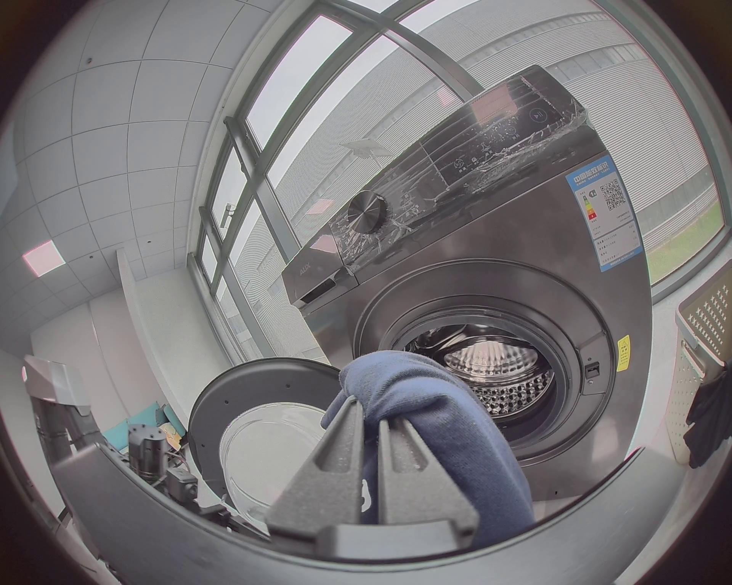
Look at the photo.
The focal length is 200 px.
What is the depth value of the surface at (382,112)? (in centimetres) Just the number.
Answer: 86.1
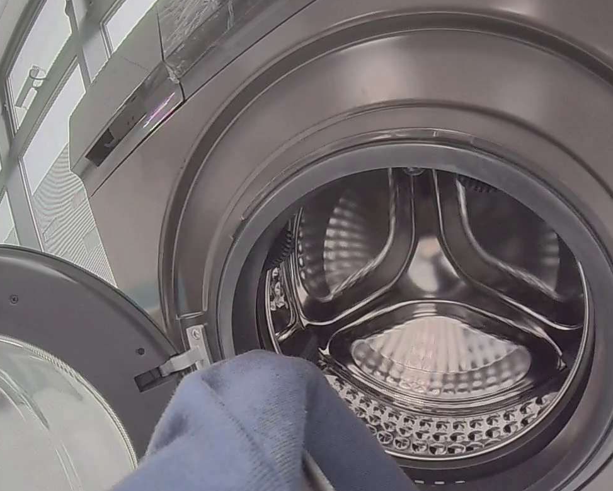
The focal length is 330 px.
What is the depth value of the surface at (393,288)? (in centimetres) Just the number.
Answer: 50.2
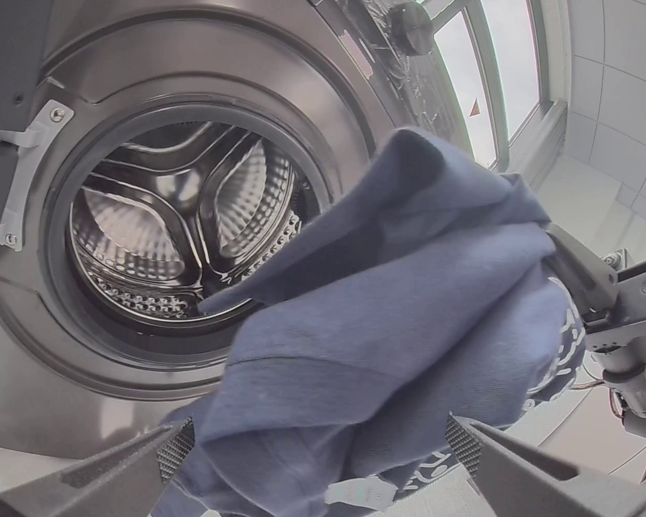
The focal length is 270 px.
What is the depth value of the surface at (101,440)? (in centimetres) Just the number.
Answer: 28.7
